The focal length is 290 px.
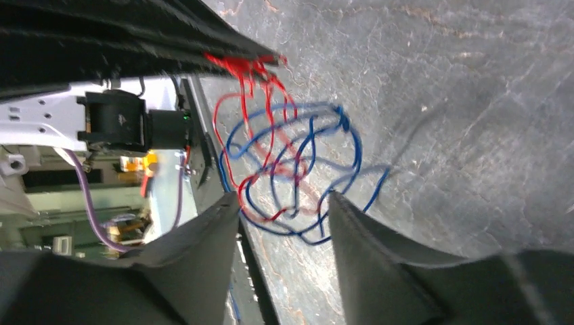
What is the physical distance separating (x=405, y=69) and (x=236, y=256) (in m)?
0.277

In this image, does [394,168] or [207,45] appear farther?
[394,168]

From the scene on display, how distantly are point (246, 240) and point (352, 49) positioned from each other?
0.773ft

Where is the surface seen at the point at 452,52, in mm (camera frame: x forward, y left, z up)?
(127, -73, 48)

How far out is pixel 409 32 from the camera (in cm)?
14.5

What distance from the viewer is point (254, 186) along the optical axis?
30.0 centimetres

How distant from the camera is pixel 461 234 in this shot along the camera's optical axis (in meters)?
0.126

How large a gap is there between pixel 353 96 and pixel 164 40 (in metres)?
0.109

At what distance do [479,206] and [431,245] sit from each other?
30 millimetres

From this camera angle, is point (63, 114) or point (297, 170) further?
point (63, 114)

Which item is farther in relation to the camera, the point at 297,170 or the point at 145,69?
the point at 297,170

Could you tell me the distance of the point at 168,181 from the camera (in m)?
0.663

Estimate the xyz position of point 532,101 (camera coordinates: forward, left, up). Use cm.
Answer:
(10.4, -8.8, 2.2)

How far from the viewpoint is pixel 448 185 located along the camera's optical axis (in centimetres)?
13.1

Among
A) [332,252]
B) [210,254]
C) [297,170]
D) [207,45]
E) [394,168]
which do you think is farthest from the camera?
[297,170]

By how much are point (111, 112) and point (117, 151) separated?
5.2cm

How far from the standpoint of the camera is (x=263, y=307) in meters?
0.296

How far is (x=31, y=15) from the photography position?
92 millimetres

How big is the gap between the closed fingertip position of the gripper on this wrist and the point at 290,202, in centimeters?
9.4

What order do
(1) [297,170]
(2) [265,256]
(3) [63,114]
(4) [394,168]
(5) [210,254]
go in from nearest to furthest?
1. (5) [210,254]
2. (4) [394,168]
3. (1) [297,170]
4. (2) [265,256]
5. (3) [63,114]

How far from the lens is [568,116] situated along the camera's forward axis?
3.78 inches

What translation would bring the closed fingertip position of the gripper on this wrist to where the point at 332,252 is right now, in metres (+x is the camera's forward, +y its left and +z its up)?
(0.050, -0.033, -0.044)

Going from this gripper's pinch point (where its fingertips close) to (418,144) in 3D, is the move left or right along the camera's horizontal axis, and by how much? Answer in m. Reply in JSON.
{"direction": "right", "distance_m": 0.066}

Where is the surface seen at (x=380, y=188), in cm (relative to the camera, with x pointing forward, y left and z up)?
(16.3, -5.3, -1.4)

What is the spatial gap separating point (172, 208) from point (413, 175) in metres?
0.582

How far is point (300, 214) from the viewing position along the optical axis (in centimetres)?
23.0

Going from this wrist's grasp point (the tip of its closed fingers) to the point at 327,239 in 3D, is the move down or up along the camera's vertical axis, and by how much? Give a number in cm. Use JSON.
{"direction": "down", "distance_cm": 3.6}
